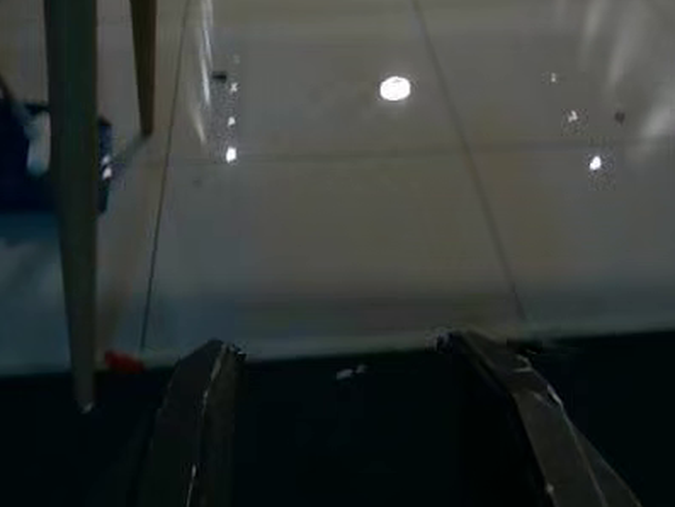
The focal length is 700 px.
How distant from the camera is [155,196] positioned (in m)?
1.25

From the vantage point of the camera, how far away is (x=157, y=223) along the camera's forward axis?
1.20 metres

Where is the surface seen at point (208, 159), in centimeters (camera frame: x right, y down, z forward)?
(-24.9, -18.1, 132.2)

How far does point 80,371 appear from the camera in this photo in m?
0.89

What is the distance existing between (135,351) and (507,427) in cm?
99.0

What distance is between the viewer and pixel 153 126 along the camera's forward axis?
1.37m

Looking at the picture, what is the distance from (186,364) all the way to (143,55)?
3.968ft

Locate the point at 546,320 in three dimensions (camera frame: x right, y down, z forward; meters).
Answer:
(0.311, 0.101, 1.058)

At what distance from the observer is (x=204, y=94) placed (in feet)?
4.81

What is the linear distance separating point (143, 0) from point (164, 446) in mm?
1147

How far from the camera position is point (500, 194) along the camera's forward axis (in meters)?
1.26

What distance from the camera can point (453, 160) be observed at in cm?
132.2

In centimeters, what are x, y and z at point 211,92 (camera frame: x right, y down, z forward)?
(-26.9, -34.2, 147.1)

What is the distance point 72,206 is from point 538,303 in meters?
0.70

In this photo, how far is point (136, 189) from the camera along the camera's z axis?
1.26m

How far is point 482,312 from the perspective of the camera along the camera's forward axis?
1069 mm
